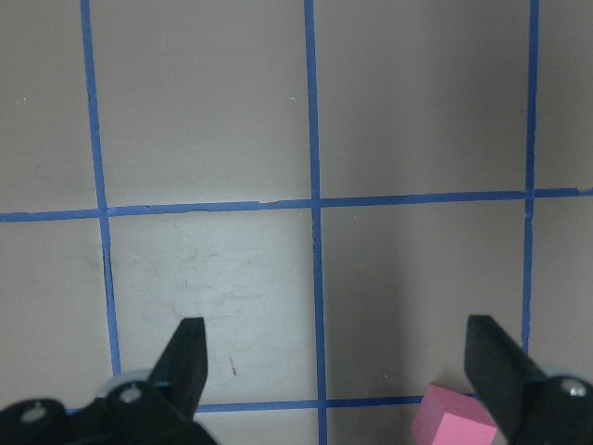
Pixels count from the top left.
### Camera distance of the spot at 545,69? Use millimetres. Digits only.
470

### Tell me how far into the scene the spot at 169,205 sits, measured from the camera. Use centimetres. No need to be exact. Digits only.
48

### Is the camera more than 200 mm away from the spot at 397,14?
Yes

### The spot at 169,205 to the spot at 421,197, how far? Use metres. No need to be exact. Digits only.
0.28

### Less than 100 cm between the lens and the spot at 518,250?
Yes

